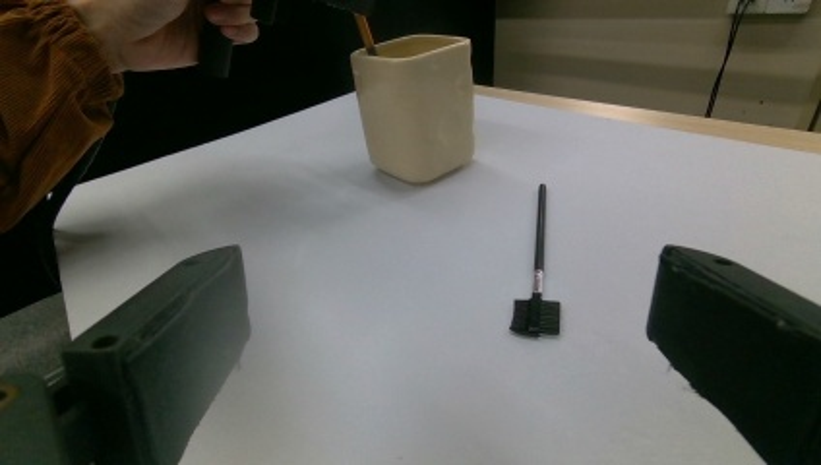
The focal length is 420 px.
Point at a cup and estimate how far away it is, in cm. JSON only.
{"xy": [415, 107], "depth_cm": 33.2}
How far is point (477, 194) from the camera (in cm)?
34.9
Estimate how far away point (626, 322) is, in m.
0.218
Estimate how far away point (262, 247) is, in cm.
32.8
